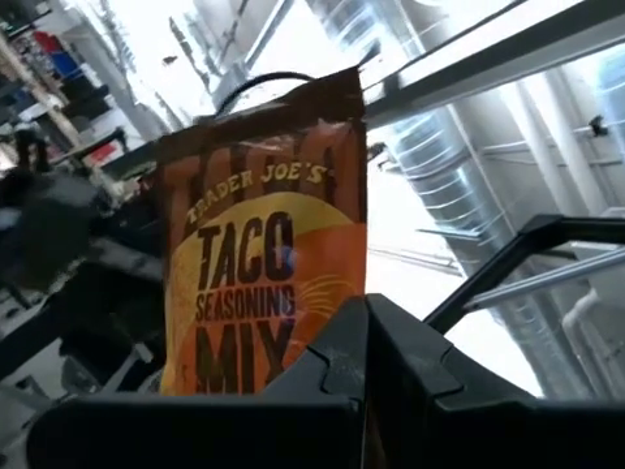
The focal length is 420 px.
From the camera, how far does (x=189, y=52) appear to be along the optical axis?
426.9 centimetres

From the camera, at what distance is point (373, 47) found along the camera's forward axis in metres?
2.15

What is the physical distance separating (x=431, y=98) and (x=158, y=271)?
4.405ft

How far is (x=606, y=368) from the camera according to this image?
201.3 cm

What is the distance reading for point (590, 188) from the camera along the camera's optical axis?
5.625ft

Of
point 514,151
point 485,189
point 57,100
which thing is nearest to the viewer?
point 514,151

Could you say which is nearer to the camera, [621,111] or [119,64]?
[621,111]

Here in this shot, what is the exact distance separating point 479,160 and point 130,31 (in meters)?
3.73

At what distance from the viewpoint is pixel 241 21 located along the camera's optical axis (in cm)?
360.7

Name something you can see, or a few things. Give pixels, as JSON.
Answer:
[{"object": "brown packet", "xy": [259, 262]}]

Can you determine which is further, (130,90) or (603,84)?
(130,90)

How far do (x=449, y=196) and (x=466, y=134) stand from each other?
1.127 ft

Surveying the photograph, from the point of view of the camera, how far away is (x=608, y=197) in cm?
179.0

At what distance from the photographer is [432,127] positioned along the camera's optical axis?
216.2cm

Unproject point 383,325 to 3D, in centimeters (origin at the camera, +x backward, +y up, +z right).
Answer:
(-8.3, -1.8, 1.4)

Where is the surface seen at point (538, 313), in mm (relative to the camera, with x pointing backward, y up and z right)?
(-2155, -410, 1174)

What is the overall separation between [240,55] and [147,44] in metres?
1.20

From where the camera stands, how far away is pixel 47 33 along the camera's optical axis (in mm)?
4189
